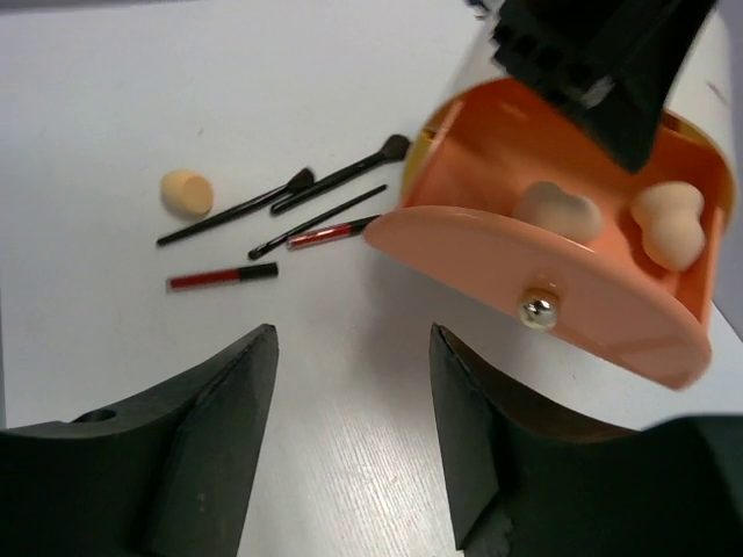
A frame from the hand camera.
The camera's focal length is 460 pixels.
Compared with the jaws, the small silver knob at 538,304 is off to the right.
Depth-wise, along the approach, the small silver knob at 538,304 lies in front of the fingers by 0.07 meters.
